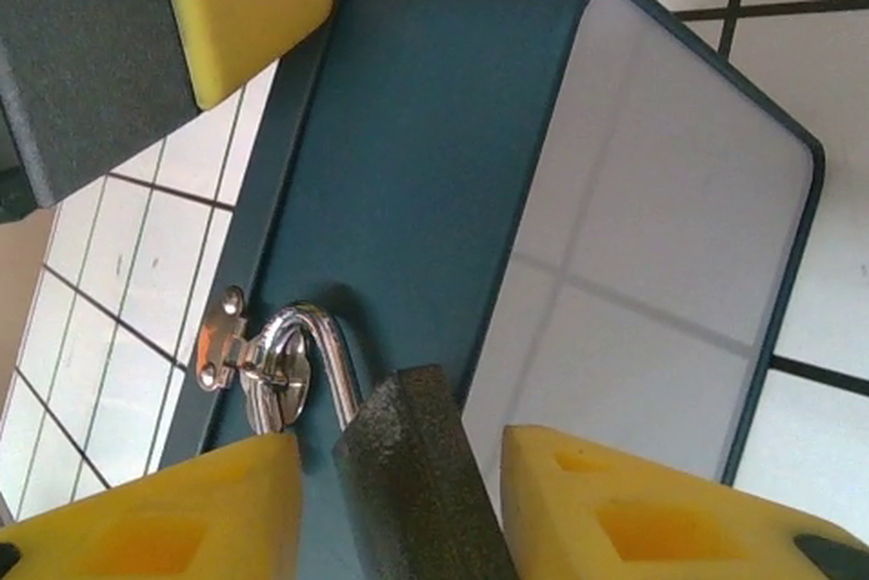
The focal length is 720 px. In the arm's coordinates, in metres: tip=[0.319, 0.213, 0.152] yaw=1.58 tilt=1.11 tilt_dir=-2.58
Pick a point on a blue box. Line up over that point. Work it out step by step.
Blue box: at (419, 179)
Going straight down, the gripper lands at: (397, 467)
Error right in the image ≈ -0.006 m (measured parallel to the ground, though from here the point appears right of the landing spot)
Error up in the image ≈ 0.046 m
Image right, in the arm's axes = (cos(yaw), sin(yaw)) = (cos(1.58), sin(1.58)) = (-0.009, 1.000)
Image up, in the arm's axes = (-sin(yaw), cos(yaw)) = (-1.000, -0.009)
Move = error right * image right + error up * image up = -0.006 * (-0.009, 1.000) + 0.046 * (-1.000, -0.009) = (-0.046, -0.006) m
New position = tip + move = (0.319, 0.213) + (-0.046, -0.006) = (0.273, 0.207) m
Length of the move = sqrt((-0.046)^2 + (-0.006)^2) = 0.046 m
Already lined up (within 0.02 m)? 0.046 >= 0.02, so no
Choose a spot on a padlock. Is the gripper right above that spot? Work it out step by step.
Padlock: at (419, 495)
Going straight down, the gripper lands at: (397, 467)
Error right in the image ≈ 0.004 m
Error up in the image ≈ -0.004 m
Image right, in the arm's axes = (cos(yaw), sin(yaw)) = (cos(1.58), sin(1.58)) = (-0.009, 1.000)
Image up, in the arm's axes = (-sin(yaw), cos(yaw)) = (-1.000, -0.009)
Move = error right * image right + error up * image up = 0.004 * (-0.009, 1.000) + (-0.004) * (-1.000, -0.009) = (0.004, 0.004) m
New position = tip + move = (0.319, 0.213) + (0.004, 0.004) = (0.323, 0.217) m
Length of the move = sqrt(0.004^2 + 0.004^2) = 0.006 m
Lined up (within 0.02 m)? 0.006 < 0.02, so yes
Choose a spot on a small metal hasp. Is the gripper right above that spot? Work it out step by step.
Small metal hasp: at (222, 351)
Going straight down, the gripper lands at: (397, 467)
Error right in the image ≈ -0.060 m
Error up in the image ≈ 0.026 m
Image right, in the arm's axes = (cos(yaw), sin(yaw)) = (cos(1.58), sin(1.58)) = (-0.009, 1.000)
Image up, in the arm's axes = (-sin(yaw), cos(yaw)) = (-1.000, -0.009)
Move = error right * image right + error up * image up = -0.060 * (-0.009, 1.000) + 0.026 * (-1.000, -0.009) = (-0.025, -0.060) m
New position = tip + move = (0.319, 0.213) + (-0.025, -0.060) = (0.294, 0.153) m
Length of the move = sqrt((-0.025)^2 + (-0.060)^2) = 0.065 m
Lined up (within 0.02 m)? 0.065 >= 0.02, so no
